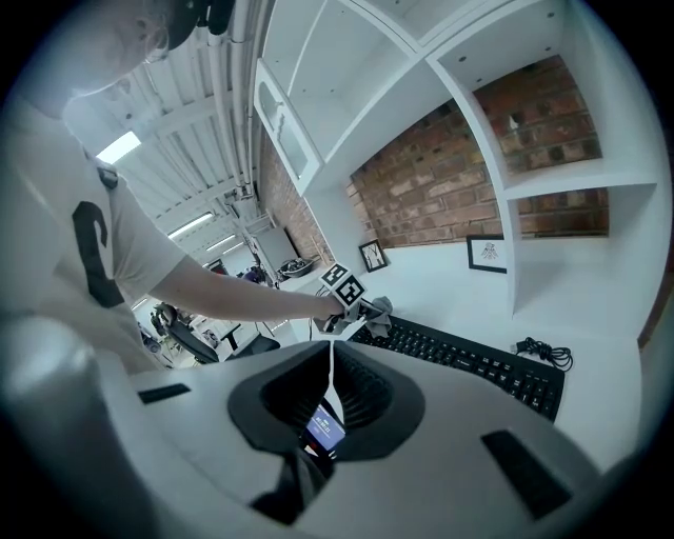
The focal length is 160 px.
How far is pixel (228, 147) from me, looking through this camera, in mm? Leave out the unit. 1476
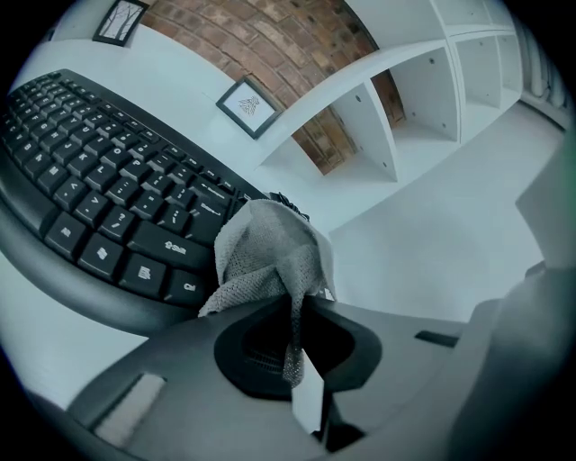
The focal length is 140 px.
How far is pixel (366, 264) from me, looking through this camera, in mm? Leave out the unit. 302
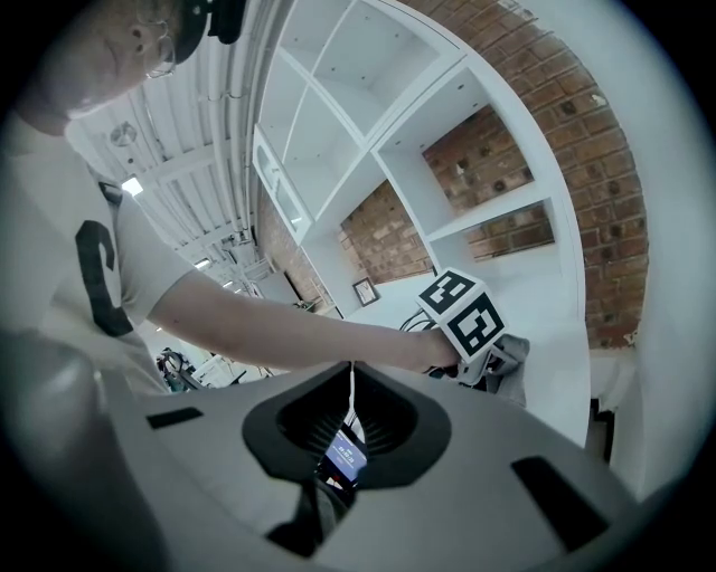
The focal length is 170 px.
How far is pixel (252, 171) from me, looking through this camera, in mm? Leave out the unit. 1624
